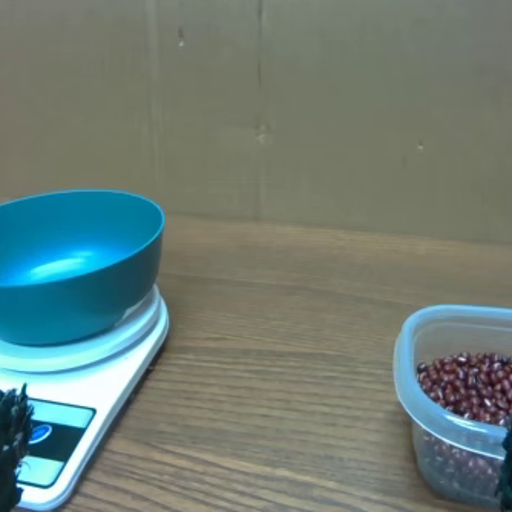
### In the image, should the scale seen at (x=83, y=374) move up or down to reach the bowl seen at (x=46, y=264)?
up

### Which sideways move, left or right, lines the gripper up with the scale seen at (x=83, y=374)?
left

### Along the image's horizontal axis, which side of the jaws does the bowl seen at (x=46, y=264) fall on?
left

